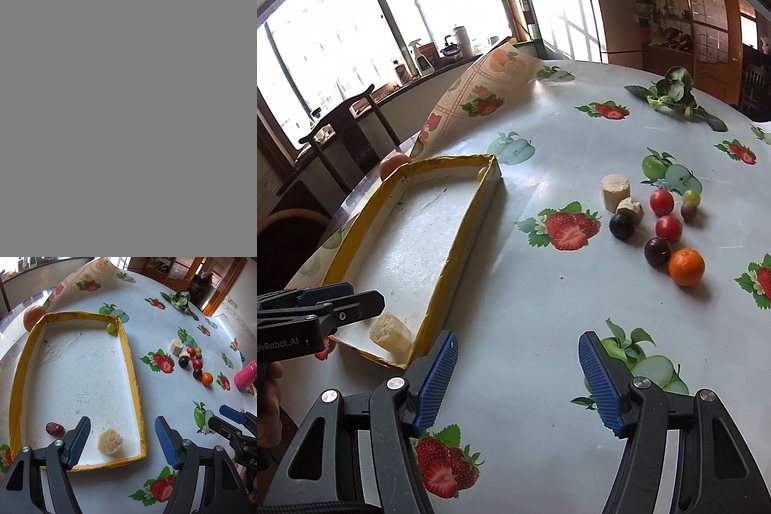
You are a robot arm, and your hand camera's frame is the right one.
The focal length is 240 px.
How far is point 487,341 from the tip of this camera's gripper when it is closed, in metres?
0.086

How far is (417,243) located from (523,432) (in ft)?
0.840

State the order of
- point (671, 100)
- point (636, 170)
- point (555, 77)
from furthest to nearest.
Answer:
1. point (555, 77)
2. point (671, 100)
3. point (636, 170)

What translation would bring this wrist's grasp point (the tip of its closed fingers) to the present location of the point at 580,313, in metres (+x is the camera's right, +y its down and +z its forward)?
(0.055, 0.003, 0.072)

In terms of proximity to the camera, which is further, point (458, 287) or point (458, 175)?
point (458, 175)

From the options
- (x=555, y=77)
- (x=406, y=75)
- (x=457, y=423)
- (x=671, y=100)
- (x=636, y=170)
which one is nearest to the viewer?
(x=457, y=423)

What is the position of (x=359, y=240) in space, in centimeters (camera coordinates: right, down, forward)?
(-22.9, -2.8, 30.9)

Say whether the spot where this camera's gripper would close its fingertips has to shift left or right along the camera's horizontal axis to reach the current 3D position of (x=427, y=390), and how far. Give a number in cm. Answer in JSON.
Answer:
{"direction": "left", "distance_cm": 3.1}

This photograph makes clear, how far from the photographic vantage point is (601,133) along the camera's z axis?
12.99 inches

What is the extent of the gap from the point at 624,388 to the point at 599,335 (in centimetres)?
12.5

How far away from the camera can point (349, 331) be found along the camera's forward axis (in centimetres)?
24.5

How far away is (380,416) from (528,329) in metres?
0.160

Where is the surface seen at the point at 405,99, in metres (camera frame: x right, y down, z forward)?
(-0.585, -0.864, 1.028)

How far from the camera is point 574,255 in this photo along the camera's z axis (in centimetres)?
23.8

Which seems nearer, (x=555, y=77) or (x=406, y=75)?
(x=555, y=77)

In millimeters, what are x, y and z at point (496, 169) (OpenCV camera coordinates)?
(-24, -121, 320)

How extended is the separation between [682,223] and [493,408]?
267mm

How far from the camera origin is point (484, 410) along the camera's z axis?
0.164 meters

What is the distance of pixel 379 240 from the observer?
33.2 centimetres

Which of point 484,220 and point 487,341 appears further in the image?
point 484,220

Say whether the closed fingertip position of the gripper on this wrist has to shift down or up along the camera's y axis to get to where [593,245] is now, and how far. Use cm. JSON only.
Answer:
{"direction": "up", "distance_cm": 5.6}

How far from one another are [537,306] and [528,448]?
122mm

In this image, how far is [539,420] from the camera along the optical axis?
149 millimetres

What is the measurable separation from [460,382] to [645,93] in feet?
1.857

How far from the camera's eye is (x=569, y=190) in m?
0.297

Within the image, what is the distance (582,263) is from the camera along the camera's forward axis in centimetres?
23.0

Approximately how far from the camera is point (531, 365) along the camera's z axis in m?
0.179
